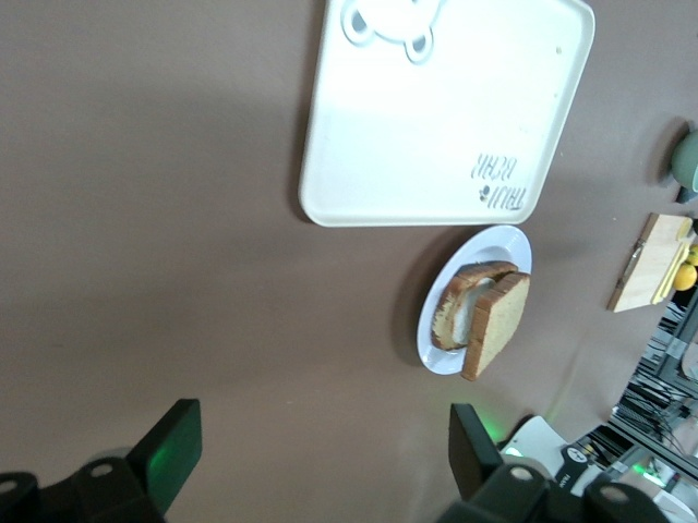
What lateral offset do the fingertips have to make up to be aligned with the plate at (442, 363)? Round it. Spell it out. -> thirteen centimetres right
Is the plate at (442, 363) beyond where the jaws end up after a 90 centimetres advance along their pointing direction? Yes or no? -> no
